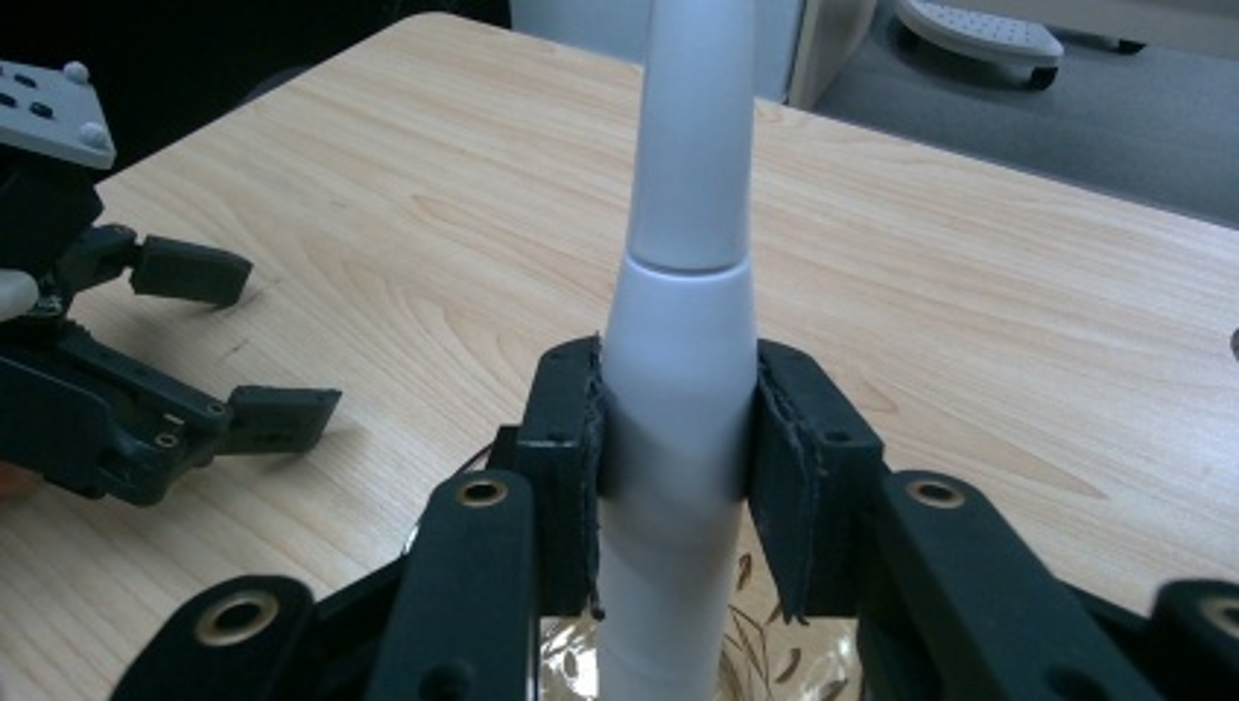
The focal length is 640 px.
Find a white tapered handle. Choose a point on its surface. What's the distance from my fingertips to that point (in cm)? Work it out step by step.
Where the fingertips would meet: at (668, 398), depth ≈ 11.2 cm
White tapered handle: at (688, 293), depth ≈ 8.4 cm
Forward = object depth - fingertip depth = 8.4 - 11.2 = -2.8 cm
Right of the fingertips ≈ 0.0 cm
Down from the fingertips ≈ -1.6 cm
Total distance = √(forward² + right² + down²) = √((-2.8)² + 0.0² + (-1.6)²) = 3.2 cm
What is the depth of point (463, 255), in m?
0.302
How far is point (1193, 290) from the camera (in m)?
0.277
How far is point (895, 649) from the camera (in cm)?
6.8
